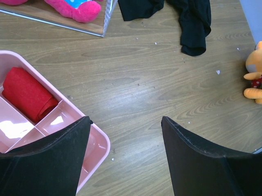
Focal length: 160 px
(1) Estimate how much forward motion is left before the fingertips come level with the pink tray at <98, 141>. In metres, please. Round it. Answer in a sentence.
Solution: For the fingertips to be even with the pink tray at <98, 141>, the arm must advance 0.06 m.
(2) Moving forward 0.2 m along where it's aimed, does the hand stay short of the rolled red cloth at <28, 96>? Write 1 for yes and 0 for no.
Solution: 0
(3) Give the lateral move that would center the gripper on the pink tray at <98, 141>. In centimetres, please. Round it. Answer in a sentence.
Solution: Compared with the fingertips, the pink tray at <98, 141> sits off to the side by 6 cm left.
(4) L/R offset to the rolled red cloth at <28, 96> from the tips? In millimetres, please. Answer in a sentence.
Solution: For the fingers to line up with the rolled red cloth at <28, 96>, the hand should shift 166 mm left.
